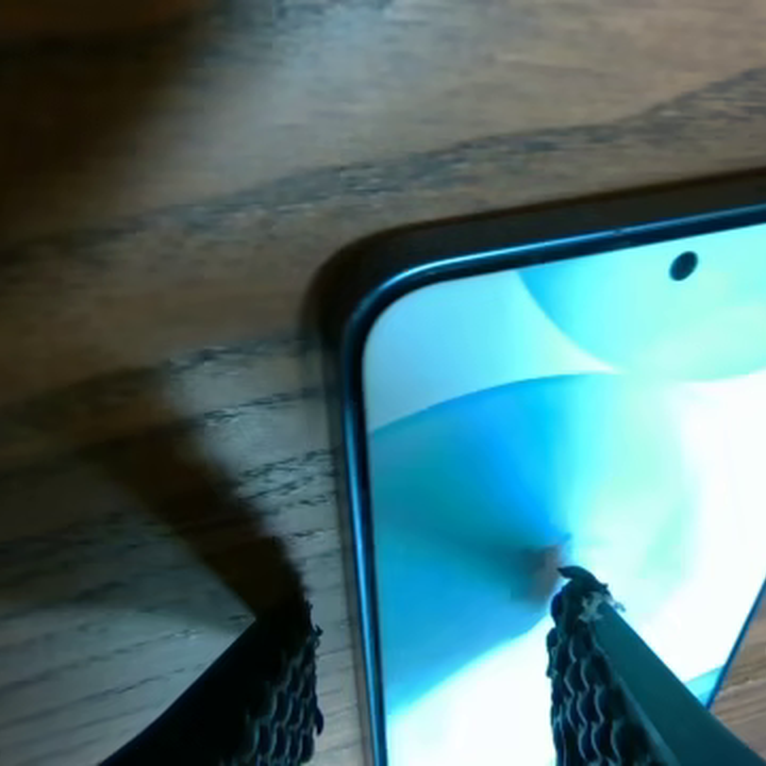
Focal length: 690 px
To line up on the phone, the camera view shows the gripper should go up.
Aligning the TCP with the phone requires a shift to the right.
